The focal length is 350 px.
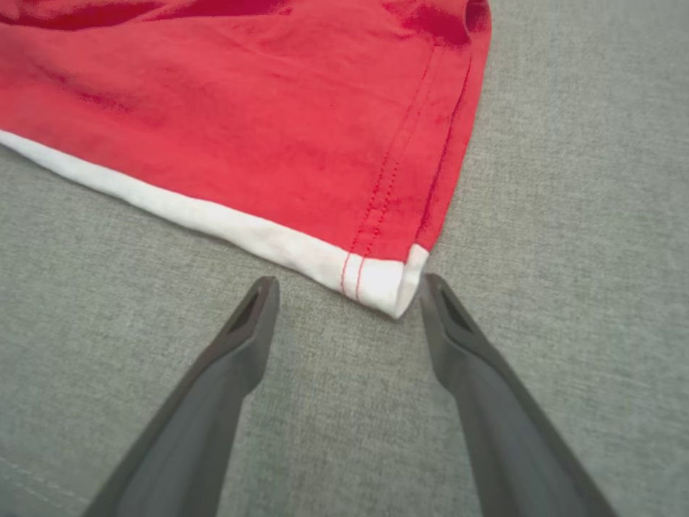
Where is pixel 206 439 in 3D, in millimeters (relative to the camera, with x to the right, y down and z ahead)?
(-25, 33, 64)

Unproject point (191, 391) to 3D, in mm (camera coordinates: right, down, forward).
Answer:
(-30, 26, 69)

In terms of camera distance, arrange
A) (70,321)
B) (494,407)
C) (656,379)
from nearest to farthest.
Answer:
(494,407) → (656,379) → (70,321)

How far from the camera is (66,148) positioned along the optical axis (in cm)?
13.7

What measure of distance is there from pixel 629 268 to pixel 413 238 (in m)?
0.063

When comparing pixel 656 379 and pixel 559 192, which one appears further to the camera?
pixel 559 192

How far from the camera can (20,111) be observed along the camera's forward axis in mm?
145

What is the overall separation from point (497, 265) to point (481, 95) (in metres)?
0.077

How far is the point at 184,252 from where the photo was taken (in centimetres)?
11.9

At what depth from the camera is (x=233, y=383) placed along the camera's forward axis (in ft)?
0.250

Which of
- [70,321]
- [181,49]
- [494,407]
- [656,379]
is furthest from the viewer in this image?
[181,49]

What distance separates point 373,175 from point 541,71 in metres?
0.093

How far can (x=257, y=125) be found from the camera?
0.433 ft

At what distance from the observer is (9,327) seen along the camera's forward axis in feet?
0.368

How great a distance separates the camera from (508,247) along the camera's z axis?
0.362 feet

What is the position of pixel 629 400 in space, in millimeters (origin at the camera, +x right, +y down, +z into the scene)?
(73, 36, 90)

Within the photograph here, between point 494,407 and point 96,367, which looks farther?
point 96,367

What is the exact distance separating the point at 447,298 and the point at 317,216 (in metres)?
0.049

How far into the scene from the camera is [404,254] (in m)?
0.107

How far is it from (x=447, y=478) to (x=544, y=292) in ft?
0.187

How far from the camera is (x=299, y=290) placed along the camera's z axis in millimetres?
110

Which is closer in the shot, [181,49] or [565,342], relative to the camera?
[565,342]
